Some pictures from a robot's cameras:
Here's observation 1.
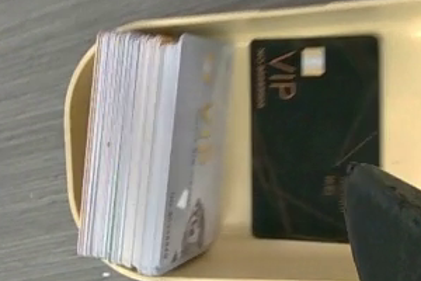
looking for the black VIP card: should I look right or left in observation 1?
right
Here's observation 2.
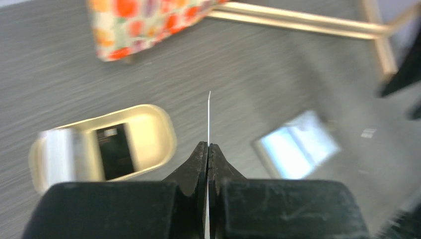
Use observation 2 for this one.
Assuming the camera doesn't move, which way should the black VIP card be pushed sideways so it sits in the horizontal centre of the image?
right
